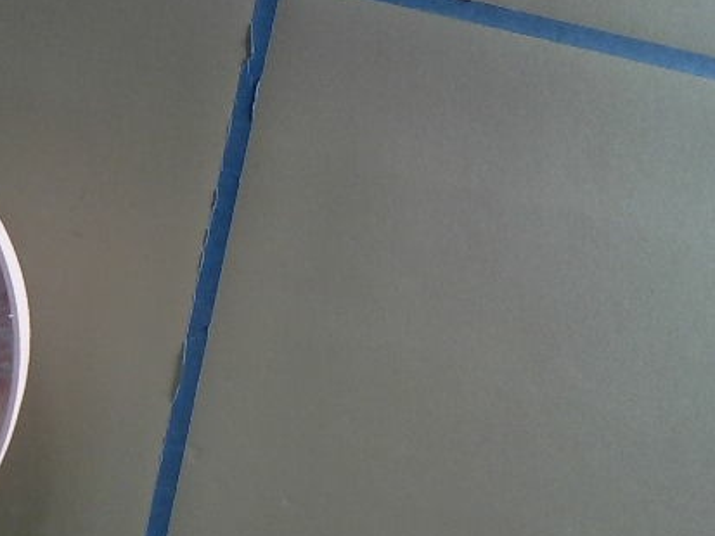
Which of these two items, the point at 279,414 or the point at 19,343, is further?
the point at 279,414

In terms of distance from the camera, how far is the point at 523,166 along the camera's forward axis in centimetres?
38.6

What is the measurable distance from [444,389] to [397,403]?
0.077ft

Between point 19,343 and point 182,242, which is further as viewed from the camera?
point 182,242

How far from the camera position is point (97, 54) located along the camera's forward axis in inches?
14.07

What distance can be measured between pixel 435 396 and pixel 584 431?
0.249ft

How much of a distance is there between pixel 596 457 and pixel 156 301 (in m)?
0.226

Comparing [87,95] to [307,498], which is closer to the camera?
[87,95]

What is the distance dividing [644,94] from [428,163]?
0.110m

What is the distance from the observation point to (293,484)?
0.381 m

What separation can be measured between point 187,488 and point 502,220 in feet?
0.645

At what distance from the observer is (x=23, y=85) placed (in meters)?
0.354

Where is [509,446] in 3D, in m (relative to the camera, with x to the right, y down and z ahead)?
(0.074, 0.087, 0.394)

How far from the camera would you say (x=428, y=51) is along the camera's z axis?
0.377m

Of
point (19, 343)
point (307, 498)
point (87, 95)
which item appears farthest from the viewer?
point (307, 498)

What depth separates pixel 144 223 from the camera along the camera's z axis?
36.5cm

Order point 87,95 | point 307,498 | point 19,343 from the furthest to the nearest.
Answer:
point 307,498, point 87,95, point 19,343

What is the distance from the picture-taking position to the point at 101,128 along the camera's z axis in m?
0.360

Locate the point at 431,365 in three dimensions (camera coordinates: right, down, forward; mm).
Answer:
(35, 47, 387)

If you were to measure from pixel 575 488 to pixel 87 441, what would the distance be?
0.236 meters

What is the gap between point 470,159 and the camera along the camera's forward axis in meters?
0.383

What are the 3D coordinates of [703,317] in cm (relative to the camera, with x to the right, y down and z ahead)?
(16.9, 2.4, 40.3)

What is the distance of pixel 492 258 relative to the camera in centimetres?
38.7
